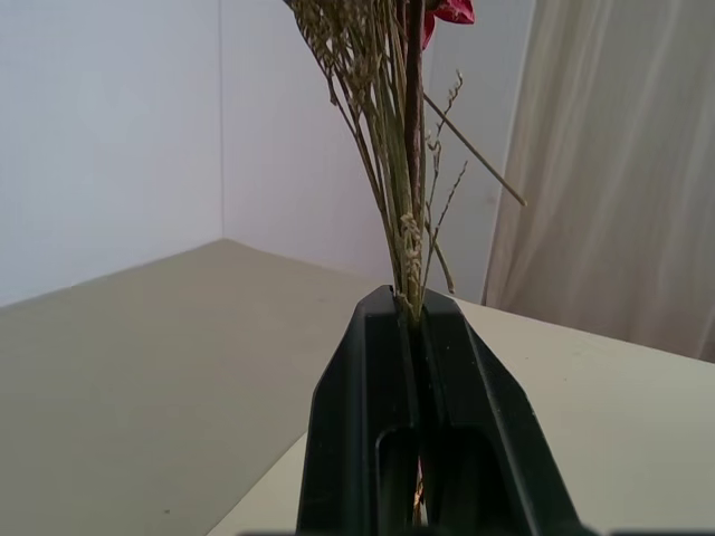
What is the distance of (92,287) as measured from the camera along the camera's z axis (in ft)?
1.924

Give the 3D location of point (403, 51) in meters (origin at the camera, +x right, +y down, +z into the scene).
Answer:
(0.009, -0.041, 0.083)

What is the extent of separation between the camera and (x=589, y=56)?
1.264 m

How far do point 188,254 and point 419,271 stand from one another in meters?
0.733

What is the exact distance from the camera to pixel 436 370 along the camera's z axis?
68mm

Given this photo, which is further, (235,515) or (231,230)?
(231,230)

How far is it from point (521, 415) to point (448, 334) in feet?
0.056

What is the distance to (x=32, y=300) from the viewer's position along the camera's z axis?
0.530 metres

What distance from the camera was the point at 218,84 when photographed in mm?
710

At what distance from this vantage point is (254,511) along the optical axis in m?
0.281

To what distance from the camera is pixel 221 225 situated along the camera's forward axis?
0.797 metres

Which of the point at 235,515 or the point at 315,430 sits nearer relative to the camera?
the point at 315,430

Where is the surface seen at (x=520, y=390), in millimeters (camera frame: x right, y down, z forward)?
(25, 18, 67)

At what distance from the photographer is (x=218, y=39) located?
68.7cm

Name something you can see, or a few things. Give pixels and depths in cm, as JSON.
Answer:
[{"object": "stems", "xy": [410, 218], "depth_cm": 7.8}]

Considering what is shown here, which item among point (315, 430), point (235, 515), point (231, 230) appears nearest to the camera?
point (315, 430)

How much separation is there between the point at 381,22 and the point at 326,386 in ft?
0.216

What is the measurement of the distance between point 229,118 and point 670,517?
75.8 centimetres
